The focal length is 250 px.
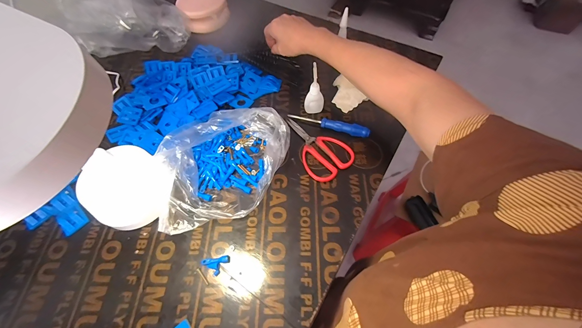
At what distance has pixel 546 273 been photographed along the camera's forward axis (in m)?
0.168

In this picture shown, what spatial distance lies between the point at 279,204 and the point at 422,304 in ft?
0.756

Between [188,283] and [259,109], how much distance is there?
11.32 inches

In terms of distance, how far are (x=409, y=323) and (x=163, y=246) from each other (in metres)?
0.334

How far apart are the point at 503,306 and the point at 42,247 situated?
1.868ft

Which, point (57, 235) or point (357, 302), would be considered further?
point (57, 235)

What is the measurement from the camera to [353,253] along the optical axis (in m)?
1.124

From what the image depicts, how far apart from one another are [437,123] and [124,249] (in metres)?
0.465

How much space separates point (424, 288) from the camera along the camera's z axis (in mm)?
232

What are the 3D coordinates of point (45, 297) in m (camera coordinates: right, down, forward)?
(-0.341, 0.185, 0.345)

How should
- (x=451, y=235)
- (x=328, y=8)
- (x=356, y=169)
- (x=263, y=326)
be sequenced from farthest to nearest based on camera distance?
(x=328, y=8) > (x=356, y=169) > (x=263, y=326) > (x=451, y=235)

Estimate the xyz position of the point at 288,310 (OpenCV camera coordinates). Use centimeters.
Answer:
(-0.3, 19.2, 32.5)

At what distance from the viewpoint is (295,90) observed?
523 millimetres

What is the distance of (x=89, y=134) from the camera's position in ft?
0.337

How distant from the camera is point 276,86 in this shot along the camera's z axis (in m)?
0.520

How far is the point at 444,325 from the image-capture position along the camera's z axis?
19.3 cm

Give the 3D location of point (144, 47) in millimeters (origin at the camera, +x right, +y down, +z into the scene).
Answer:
(-341, -271, 578)

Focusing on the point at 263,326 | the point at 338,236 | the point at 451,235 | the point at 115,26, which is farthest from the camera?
the point at 115,26

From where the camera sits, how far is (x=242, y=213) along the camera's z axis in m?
0.368

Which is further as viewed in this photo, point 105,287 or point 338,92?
point 338,92

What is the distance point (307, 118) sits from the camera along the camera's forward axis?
18.59 inches

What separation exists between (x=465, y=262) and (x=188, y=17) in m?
0.696

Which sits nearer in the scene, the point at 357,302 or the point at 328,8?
the point at 357,302
